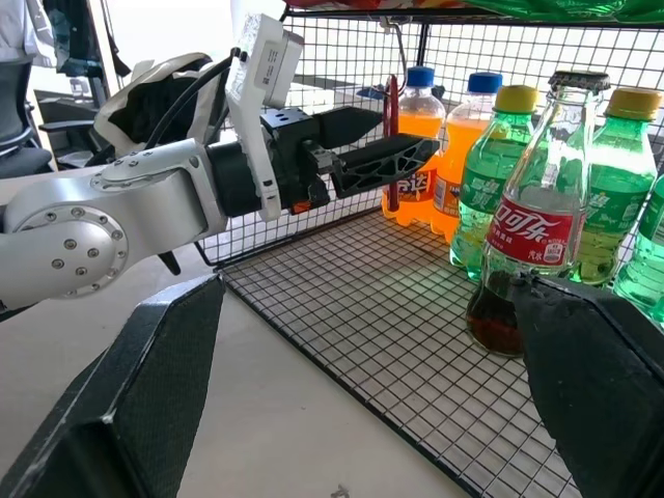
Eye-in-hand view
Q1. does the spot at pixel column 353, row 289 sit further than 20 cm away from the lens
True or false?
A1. True.

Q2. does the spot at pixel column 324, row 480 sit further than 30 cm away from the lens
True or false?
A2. False.

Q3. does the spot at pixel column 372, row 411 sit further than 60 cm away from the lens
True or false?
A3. False.

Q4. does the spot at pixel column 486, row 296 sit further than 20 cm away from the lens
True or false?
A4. True.

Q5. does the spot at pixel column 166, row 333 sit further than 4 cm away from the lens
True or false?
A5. True.

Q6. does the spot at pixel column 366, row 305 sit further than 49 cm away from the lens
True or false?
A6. False.

